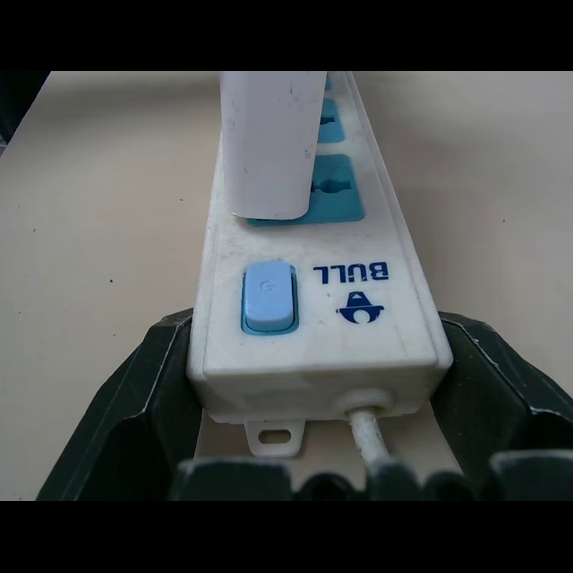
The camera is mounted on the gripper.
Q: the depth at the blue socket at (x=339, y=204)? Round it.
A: 10 cm
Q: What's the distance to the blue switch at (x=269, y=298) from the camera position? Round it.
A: 8 cm
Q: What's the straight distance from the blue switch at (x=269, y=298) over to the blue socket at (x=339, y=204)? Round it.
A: 4 cm
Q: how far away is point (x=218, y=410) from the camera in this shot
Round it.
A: 8 cm
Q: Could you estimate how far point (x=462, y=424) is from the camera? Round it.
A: 7 cm
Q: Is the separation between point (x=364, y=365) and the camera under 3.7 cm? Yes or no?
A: no
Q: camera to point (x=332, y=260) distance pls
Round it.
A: 9 cm
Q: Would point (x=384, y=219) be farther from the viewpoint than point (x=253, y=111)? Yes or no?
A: yes
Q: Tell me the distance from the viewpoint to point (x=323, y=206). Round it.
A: 10 cm
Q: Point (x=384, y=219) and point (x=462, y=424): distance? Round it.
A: 5 cm
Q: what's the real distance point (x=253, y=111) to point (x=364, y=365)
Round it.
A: 6 cm
